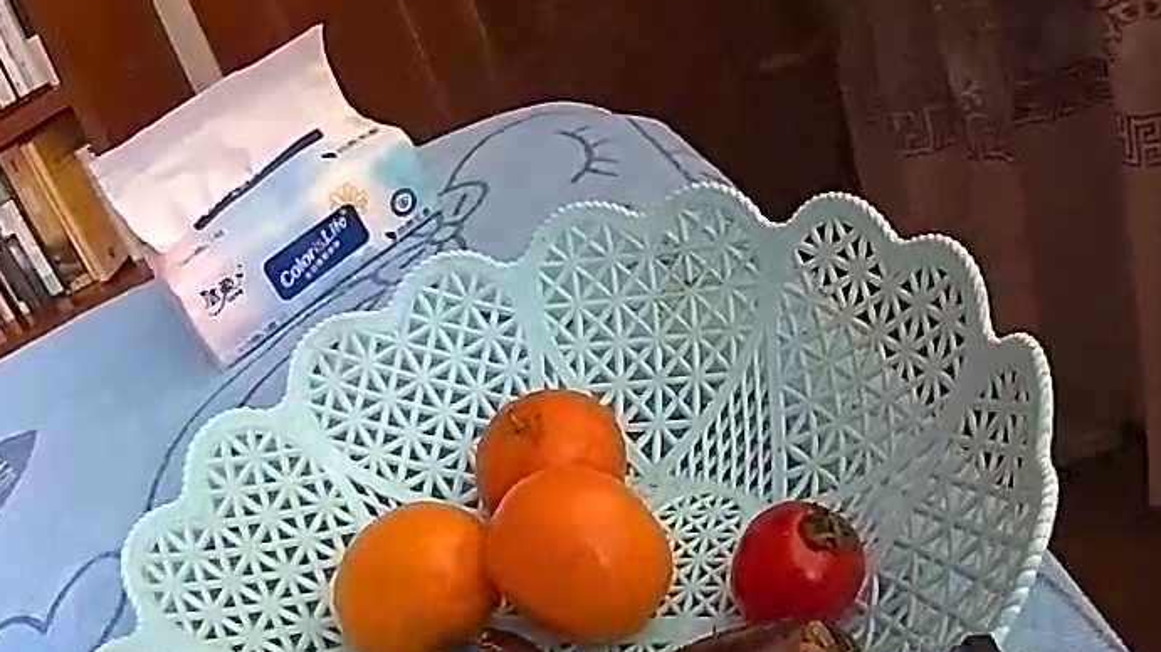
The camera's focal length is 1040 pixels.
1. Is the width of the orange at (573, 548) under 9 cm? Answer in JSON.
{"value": true}
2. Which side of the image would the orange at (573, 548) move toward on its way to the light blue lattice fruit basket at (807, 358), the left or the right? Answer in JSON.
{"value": "right"}
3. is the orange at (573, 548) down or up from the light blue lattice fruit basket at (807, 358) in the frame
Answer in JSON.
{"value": "down"}
